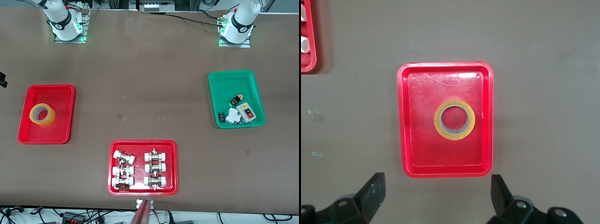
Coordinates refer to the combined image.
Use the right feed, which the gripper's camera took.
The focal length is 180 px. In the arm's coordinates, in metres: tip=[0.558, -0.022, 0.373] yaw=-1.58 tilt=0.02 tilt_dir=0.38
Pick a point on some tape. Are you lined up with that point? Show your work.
Tape: at (454, 119)
Spot straight below the gripper: (447, 119)
Gap right in the picture ≈ 0.021 m
Gap up in the picture ≈ 0.000 m
Picture right, in the arm's axes = (cos(yaw), sin(yaw)) = (cos(-1.58), sin(-1.58)) = (-0.009, -1.000)
Picture up, in the arm's axes = (-sin(yaw), cos(yaw)) = (1.000, -0.009)
Move = gap right × picture right + gap up × picture up = 0.021 × (-0.009, -1.000) + 0.000 × (1.000, -0.009) = (0.000, -0.021) m
Goal = tip + move = (0.558, -0.022) + (0.000, -0.021) = (0.558, -0.043) m
Length of the move = √(0.000² + (-0.021)²) = 0.021 m
Lined up (within 0.02 m)? 0.021 ≥ 0.02, so no
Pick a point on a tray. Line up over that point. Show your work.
Tray: at (418, 139)
Spot straight below the gripper: (447, 119)
Gap right in the picture ≈ -0.090 m
Gap up in the picture ≈ -0.060 m
Picture right, in the arm's axes = (cos(yaw), sin(yaw)) = (cos(-1.58), sin(-1.58)) = (-0.009, -1.000)
Picture up, in the arm's axes = (-sin(yaw), cos(yaw)) = (1.000, -0.009)
Move = gap right × picture right + gap up × picture up = -0.090 × (-0.009, -1.000) + (-0.060) × (1.000, -0.009) = (-0.059, 0.091) m
Goal = tip + move = (0.558, -0.022) + (-0.059, 0.091) = (0.499, 0.069) m
Length of the move = √((-0.059)² + 0.091²) = 0.108 m
Lined up before the move (within 0.02 m)? 0.108 ≥ 0.02, so no
